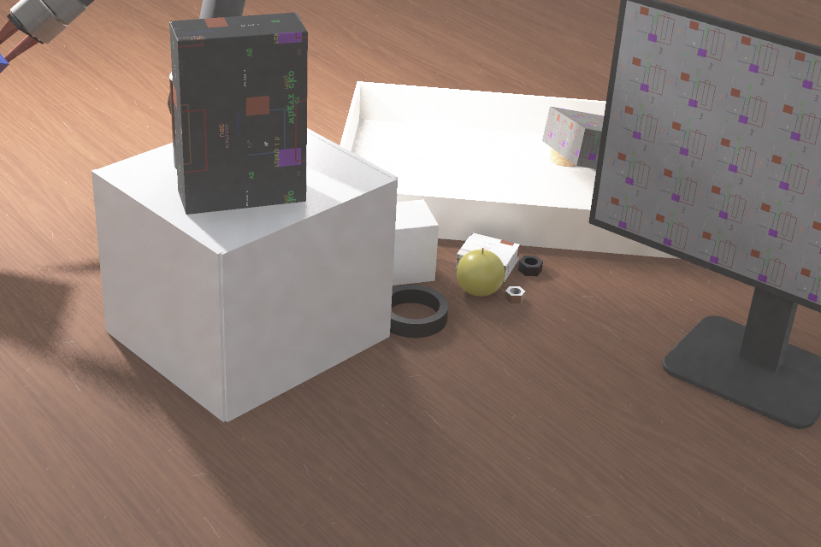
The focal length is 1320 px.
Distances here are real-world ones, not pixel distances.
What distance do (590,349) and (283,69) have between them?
2.014ft

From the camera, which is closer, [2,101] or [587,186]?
[587,186]

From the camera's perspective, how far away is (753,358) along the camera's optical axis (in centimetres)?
183.8

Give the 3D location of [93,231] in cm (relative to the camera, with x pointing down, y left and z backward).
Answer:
(-6.6, 49.4, -206.5)

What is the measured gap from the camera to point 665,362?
1832 millimetres

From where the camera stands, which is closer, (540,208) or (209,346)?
(209,346)

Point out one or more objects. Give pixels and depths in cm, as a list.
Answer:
- nut [530, 266]: 201.1 cm

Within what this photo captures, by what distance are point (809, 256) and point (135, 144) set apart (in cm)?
118.4

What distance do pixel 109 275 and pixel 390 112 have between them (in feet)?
2.628

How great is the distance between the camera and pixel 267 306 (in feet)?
5.420

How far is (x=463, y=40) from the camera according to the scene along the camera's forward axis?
2775 millimetres

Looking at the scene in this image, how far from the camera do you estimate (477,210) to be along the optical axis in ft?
6.778

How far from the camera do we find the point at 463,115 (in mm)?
2414

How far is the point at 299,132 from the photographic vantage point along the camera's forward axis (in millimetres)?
1613

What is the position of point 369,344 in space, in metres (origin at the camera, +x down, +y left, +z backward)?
(0.098, 0.057, -1.842)

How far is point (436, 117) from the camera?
95.28 inches

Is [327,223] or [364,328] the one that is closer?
[327,223]

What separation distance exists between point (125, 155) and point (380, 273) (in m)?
0.695
